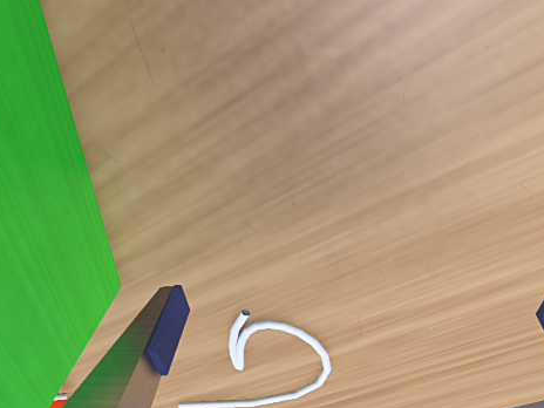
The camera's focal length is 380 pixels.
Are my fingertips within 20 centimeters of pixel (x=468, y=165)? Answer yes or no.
yes
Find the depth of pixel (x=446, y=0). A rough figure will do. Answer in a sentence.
The distance between the lens and pixel (x=446, y=0) is 12 centimeters.
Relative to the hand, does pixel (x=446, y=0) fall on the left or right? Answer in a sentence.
The side of the gripper that pixel (x=446, y=0) is on is the right.
